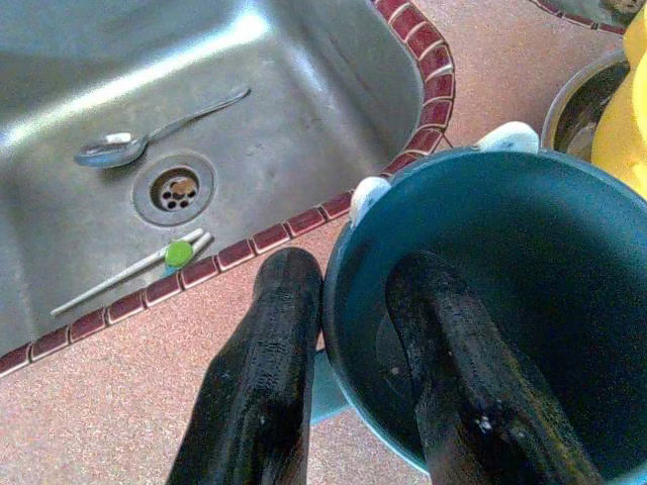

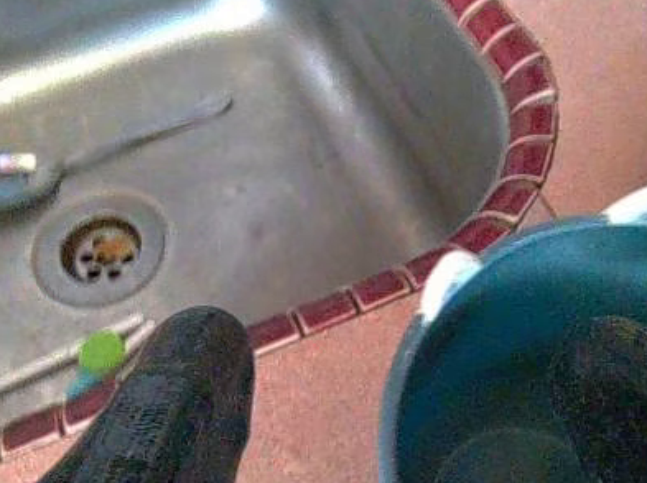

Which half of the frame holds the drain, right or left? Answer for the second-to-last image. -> left
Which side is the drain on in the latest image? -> left
